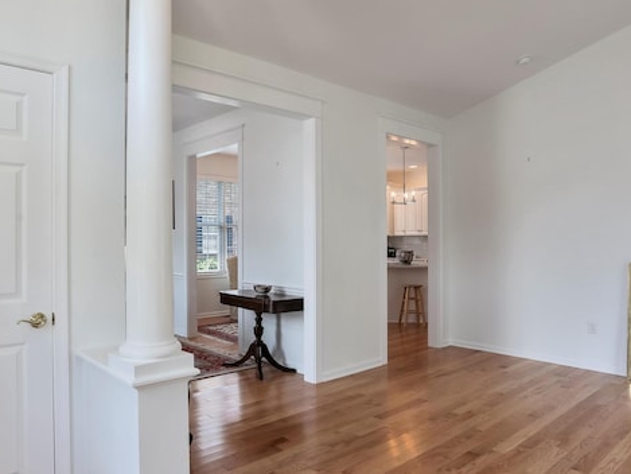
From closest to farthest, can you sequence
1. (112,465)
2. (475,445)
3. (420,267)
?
(112,465) → (475,445) → (420,267)

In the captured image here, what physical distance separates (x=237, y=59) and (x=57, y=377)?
267 centimetres

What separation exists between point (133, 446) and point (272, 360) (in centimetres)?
294

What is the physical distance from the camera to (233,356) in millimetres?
5223

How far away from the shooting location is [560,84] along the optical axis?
5.04 meters

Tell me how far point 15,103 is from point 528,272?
5.02 metres

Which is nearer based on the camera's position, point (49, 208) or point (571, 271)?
point (49, 208)

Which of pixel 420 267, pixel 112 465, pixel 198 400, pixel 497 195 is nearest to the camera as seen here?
pixel 112 465

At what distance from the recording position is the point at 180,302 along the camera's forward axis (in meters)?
6.32

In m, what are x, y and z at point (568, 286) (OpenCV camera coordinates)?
(2.58, 0.50, 5.03)

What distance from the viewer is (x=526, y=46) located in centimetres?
447

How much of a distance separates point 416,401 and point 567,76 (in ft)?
12.0

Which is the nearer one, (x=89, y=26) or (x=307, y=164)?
(x=89, y=26)

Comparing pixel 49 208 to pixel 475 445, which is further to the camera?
pixel 475 445

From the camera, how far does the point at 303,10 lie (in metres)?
3.38

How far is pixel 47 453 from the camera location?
213cm

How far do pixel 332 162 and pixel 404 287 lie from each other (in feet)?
12.2

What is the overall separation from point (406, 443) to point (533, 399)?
1496 millimetres

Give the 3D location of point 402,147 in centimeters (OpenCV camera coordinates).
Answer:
(139, -145, 761)

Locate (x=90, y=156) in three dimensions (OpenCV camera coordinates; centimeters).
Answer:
(-115, -41, 228)

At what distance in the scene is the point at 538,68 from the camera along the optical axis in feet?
16.5

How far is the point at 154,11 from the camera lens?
6.24 ft

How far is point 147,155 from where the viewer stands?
188 cm
